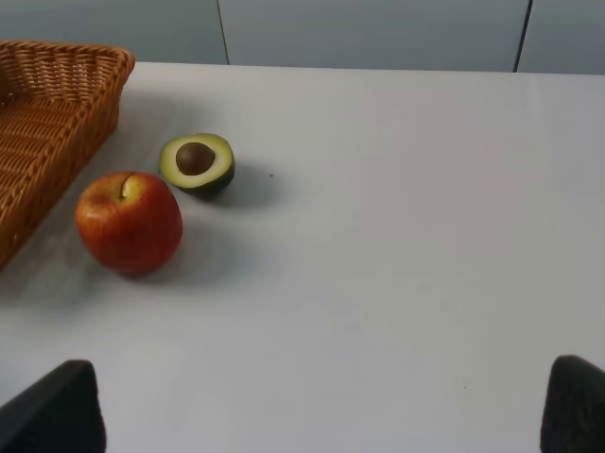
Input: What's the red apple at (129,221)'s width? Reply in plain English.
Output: I'd put it at 0.075 m.
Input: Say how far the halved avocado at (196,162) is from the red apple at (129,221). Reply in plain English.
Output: 0.096 m or so.
